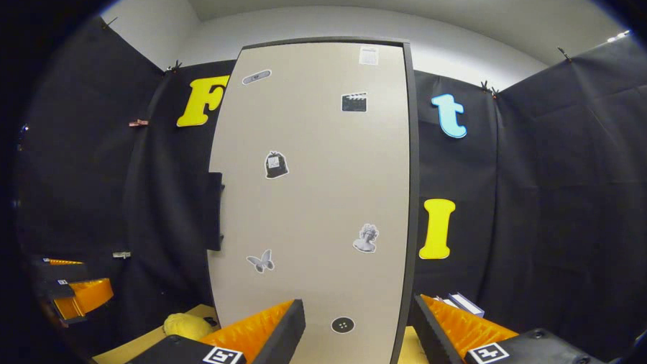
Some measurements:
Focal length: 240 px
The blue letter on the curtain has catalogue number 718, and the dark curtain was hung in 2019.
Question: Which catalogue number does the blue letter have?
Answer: Number 718

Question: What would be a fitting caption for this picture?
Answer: A pale panel dotted with small stickers stands among dark curtains, with orange-tipped gripper fingers in the foreground.

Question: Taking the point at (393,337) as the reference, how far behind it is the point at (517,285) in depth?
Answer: 11.4 inches.

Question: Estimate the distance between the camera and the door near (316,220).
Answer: 13.3 inches.

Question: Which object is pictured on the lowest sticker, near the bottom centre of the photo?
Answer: It is a dark round button with holes in it.

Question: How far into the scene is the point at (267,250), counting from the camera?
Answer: 13.4 inches.

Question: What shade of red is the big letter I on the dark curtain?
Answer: The letter I isn't red; it is yellow.

